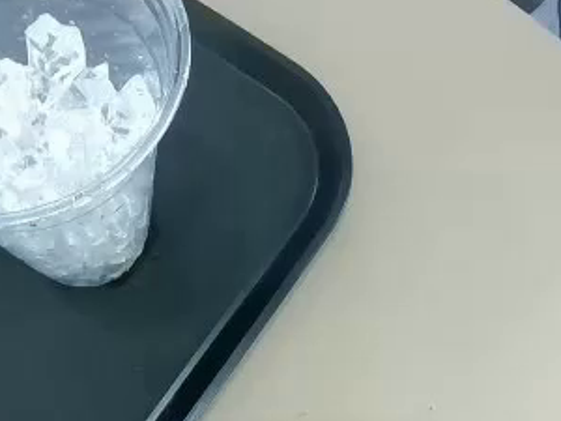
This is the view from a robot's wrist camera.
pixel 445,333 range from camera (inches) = 12
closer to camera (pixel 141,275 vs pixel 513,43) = pixel 141,275
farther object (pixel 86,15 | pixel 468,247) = pixel 468,247
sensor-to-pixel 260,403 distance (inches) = 11
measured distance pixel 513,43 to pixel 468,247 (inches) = 5
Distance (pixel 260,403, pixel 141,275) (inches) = 3
